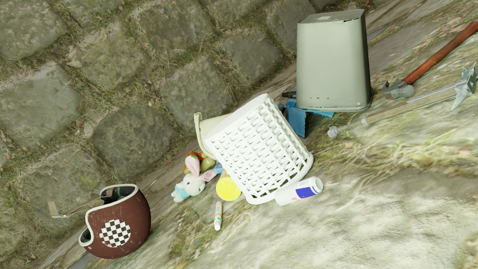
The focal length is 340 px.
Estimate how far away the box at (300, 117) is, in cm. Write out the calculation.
Endpoints: (286, 102), (332, 117)
Actual span ≈ 15.1 cm
Span in the image = √((332 − 286)² + (117 − 102)²) = 48 px
Depth = focal length × actual span / span in the image = 340 × 15.1 / 48 = 107.0 cm
